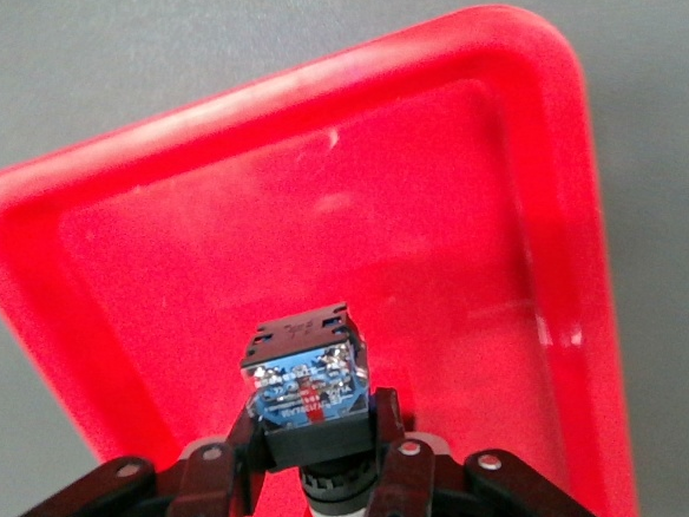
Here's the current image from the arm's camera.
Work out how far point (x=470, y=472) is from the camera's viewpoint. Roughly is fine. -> 11cm.
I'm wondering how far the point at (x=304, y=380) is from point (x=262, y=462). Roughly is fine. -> 3cm.
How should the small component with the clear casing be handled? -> Grip it gently by its sides so the clear casing doesn't crack.
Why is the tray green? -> The tray isn't green; it's red.
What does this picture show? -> A black gripper holds a small boxy component with a clear casing and blue and black parts over a red tray on a grey surface.
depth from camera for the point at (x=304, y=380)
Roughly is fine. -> 13cm.
